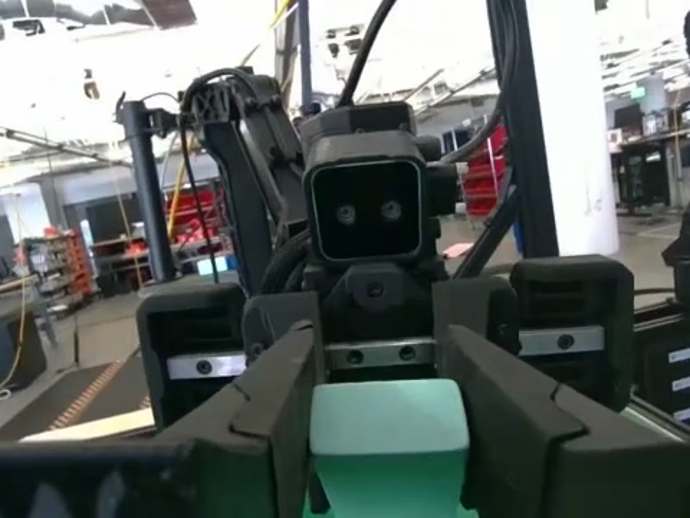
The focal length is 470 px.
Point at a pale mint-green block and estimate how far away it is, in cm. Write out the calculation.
Location: (387, 425)
Endpoints: (311, 448), (467, 448)
Apparent size = 467 - 311 = 156 px
True size ~ 2.8 cm
Depth = focal length * true size / apparent size = 470 * 2.8 / 156 = 8.4 cm
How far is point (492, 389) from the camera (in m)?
0.078
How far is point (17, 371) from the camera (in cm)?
372.6
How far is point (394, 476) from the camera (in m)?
0.088
